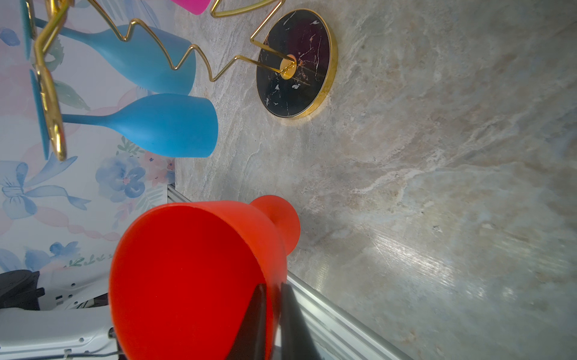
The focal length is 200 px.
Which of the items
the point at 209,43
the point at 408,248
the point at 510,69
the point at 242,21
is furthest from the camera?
the point at 209,43

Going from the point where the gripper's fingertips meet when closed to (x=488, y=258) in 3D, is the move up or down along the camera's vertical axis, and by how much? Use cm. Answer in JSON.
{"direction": "down", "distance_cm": 3.0}

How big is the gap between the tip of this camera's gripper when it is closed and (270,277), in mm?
13

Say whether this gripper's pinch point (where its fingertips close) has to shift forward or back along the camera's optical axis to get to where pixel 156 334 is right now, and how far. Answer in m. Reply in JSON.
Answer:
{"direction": "forward", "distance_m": 0.018}

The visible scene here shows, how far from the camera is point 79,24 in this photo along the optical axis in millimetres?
507

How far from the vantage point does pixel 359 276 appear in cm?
32.0

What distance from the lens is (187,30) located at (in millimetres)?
562

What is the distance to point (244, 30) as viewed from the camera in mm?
421

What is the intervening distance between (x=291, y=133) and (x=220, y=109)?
22.8 centimetres

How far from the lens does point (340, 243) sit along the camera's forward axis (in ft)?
1.101

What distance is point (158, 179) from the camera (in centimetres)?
75.1

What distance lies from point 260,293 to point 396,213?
0.259m

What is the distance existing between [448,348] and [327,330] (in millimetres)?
179

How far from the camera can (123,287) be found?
105mm

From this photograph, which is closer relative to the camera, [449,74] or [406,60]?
[449,74]

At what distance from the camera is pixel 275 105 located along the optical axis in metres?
0.366

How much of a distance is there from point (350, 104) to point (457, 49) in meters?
0.119

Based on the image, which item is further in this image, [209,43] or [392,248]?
[209,43]

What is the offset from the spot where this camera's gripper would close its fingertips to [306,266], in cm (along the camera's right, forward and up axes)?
(6.5, 29.3, -10.5)

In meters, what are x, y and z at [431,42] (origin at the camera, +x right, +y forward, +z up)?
(0.182, 0.231, 0.148)

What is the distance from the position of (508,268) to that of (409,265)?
0.089 metres

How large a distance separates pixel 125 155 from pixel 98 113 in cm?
12.9

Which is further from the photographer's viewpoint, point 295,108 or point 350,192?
point 295,108

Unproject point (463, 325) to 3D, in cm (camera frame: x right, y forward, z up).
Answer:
(23.0, 24.2, -16.3)

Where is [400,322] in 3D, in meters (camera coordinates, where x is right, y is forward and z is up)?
(0.184, 0.288, -0.192)

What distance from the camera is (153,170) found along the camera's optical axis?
729mm

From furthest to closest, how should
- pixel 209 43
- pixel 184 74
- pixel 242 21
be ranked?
pixel 209 43
pixel 242 21
pixel 184 74
